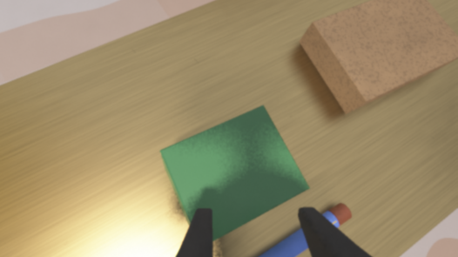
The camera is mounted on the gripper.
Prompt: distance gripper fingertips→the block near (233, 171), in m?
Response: 0.040 meters.

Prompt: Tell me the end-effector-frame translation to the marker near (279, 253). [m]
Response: 0.028 meters right, 0.074 meters down, 0.059 meters forward.

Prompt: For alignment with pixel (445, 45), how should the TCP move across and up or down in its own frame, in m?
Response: 0.185 meters right, 0.055 meters up.

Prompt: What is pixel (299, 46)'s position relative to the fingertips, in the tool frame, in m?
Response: 0.066 meters right, 0.053 meters up, 0.174 meters forward.

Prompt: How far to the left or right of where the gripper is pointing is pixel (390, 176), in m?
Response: 0.127 meters right.

